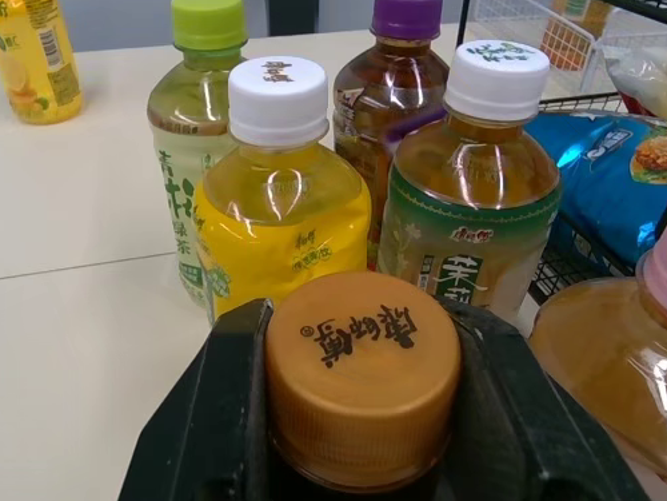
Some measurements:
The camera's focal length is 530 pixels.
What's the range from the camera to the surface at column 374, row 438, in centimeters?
About 6.8 centimeters from the camera.

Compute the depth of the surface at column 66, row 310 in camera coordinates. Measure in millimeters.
It's about 265 millimeters away.

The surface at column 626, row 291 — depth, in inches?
I'd estimate 4.9 inches.

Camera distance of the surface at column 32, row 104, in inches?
Approximately 16.5 inches.

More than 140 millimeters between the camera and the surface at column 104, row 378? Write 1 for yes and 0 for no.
1

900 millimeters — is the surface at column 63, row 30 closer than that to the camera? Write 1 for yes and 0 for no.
1

